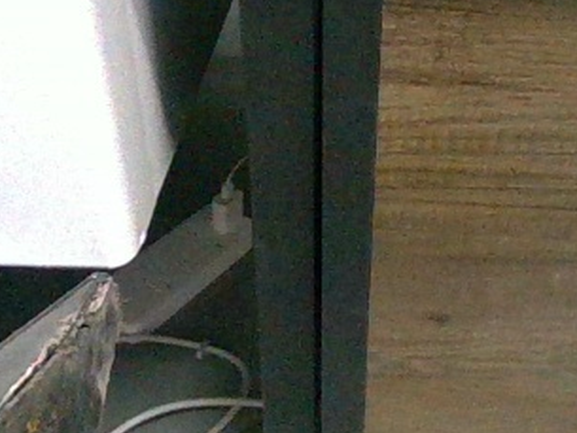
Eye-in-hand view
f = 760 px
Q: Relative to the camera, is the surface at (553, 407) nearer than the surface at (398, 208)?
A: Nope.
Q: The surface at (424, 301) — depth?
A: Approx. 18.7 inches.
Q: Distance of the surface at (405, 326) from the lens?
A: Approx. 19.3 inches.
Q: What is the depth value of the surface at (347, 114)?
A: Approx. 15.3 inches.
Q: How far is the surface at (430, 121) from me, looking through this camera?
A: Approx. 15.3 inches.
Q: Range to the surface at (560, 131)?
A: Approx. 15.2 inches.
